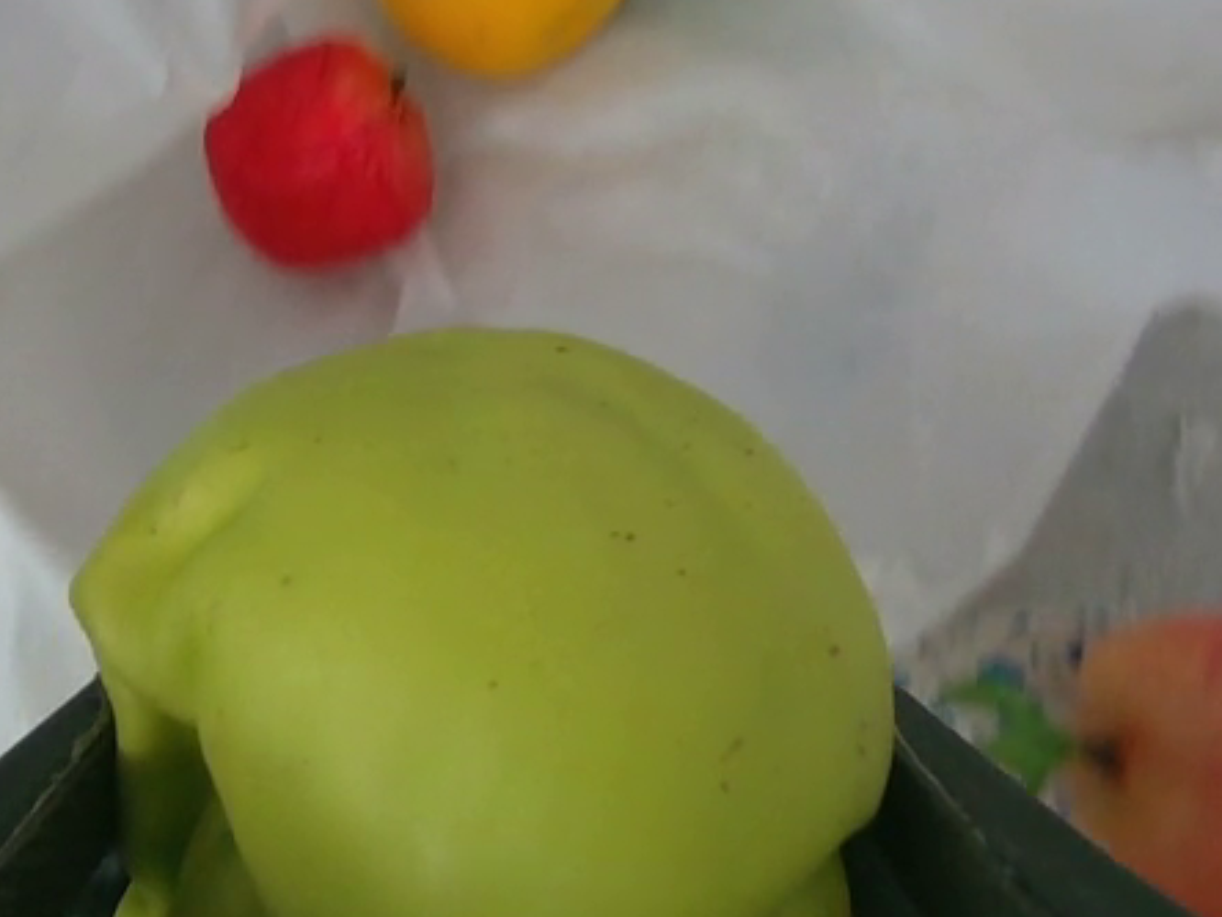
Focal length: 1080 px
larger camera distance the green fruit at (496, 670) or the reddish apple at (1212, 780) = reddish apple
the red apple at (317, 152) physical width (inches) = 2.3
